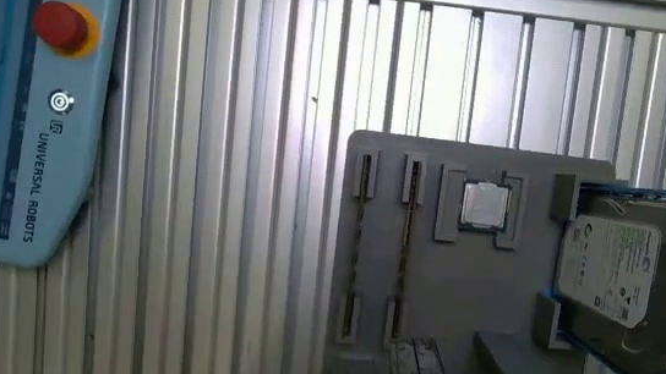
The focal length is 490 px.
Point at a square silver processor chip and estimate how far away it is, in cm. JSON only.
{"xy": [486, 199], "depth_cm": 35.8}
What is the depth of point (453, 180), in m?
0.359
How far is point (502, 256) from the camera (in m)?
0.373
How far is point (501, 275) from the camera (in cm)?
37.5
